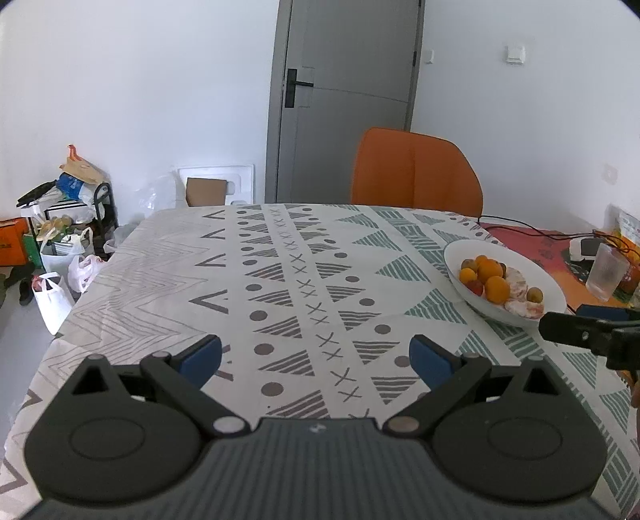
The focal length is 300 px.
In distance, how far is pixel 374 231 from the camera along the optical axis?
0.501 meters

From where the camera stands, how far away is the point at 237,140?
5.080ft

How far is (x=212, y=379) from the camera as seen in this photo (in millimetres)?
228

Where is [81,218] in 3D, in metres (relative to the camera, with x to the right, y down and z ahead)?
(-1.395, -0.287, 1.331)

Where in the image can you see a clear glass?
(605, 272)

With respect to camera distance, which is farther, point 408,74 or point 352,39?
point 408,74

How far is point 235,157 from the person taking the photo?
1.595 meters

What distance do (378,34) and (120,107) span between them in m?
1.570

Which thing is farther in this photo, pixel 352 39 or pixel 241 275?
pixel 352 39

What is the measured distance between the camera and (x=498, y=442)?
1.85 inches

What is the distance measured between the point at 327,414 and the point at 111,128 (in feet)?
6.193

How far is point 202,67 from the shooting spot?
1279mm

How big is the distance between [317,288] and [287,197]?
4.926ft

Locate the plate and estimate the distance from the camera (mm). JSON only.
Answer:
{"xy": [536, 275], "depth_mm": 382}

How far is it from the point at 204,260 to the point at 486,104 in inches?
51.79

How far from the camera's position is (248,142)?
1.566m

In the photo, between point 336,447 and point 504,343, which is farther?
point 504,343

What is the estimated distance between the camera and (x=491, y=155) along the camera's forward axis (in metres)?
1.063

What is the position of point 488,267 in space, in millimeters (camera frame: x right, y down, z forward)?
(243, 1, 377)
